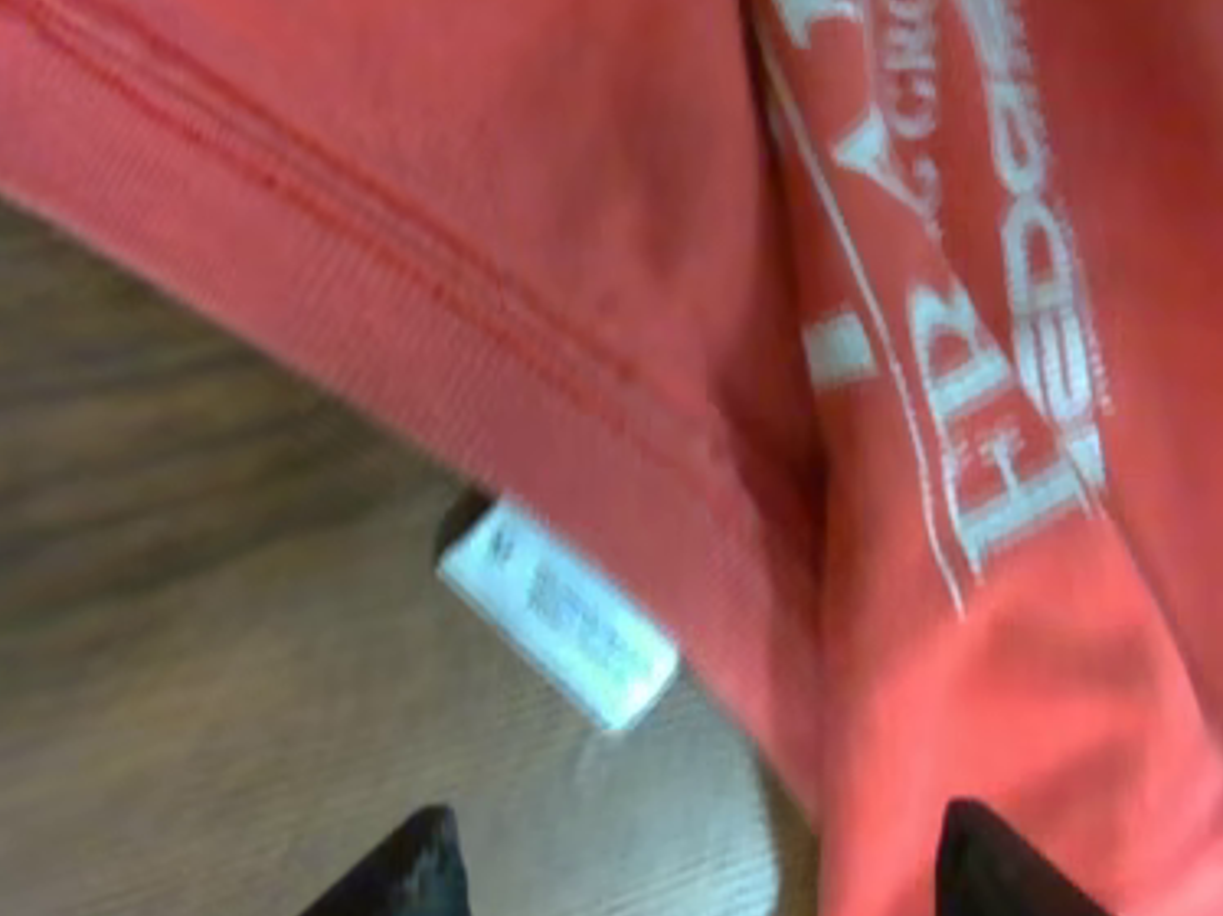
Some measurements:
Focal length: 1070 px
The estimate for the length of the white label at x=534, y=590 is 3.4 centimetres.
